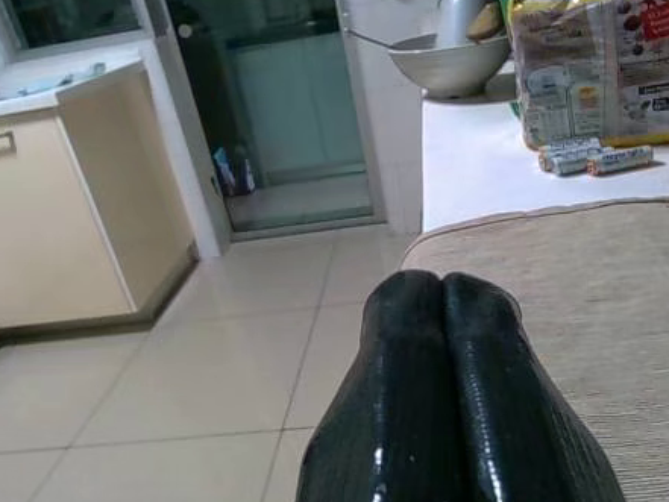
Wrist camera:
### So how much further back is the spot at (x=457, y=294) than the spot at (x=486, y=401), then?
It's 2.3 centimetres farther away.

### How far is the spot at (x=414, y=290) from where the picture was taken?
Estimated at 9.1 centimetres.

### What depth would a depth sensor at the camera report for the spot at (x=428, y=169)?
It's 51.6 centimetres away.

